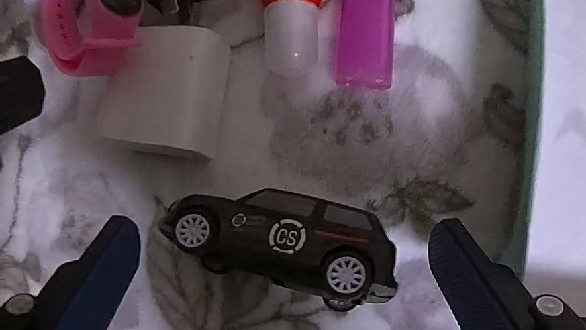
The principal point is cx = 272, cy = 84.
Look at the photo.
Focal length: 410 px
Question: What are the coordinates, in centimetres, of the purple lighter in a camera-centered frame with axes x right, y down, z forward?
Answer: (3.1, -3.4, 14.0)

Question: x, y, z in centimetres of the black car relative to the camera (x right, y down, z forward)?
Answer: (1.4, 3.8, 10.2)

